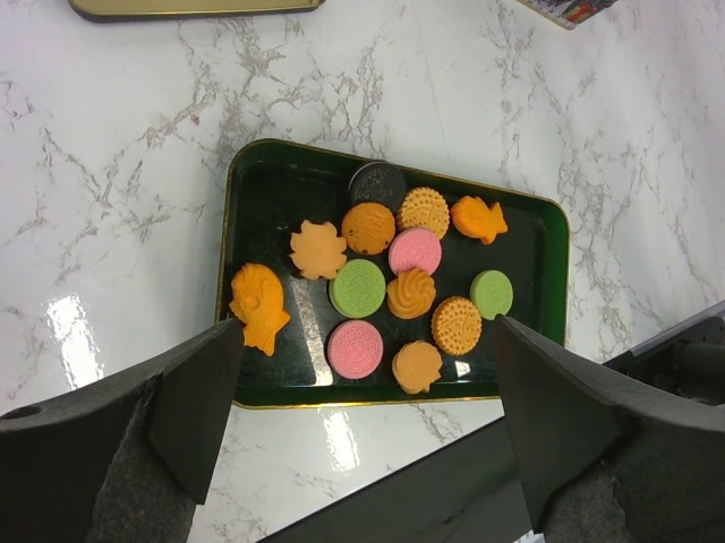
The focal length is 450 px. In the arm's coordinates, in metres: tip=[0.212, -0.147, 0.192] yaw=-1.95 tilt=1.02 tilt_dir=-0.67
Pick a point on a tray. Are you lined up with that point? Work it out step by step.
Tray: pixel (283, 183)
Spot straight below the gripper: (262, 317)
Gap right in the picture ≈ 0.015 m
Gap up in the picture ≈ 0.097 m
Picture right, in the arm's axes = (cos(yaw), sin(yaw)) = (cos(-1.95), sin(-1.95)) = (-0.370, -0.929)
Picture up, in the arm's axes = (-sin(yaw), cos(yaw)) = (0.929, -0.370)
Move = gap right × picture right + gap up × picture up = 0.015 × (-0.370, -0.929) + 0.097 × (0.929, -0.370) = (0.085, -0.050) m
Goal = tip + move = (0.212, -0.147) + (0.085, -0.050) = (0.297, -0.197) m
Length of the move = √(0.085² + (-0.050)²) = 0.099 m
Lined up (within 0.02 m)? 0.099 ≥ 0.02, so no
